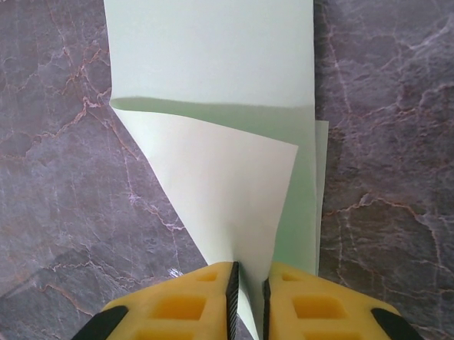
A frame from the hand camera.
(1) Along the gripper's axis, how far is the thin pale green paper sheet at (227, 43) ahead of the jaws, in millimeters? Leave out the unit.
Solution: 37
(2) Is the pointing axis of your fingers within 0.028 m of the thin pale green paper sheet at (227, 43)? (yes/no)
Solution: No.
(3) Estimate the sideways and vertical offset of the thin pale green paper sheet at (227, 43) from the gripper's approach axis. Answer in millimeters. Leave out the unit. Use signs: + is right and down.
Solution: -7, -64
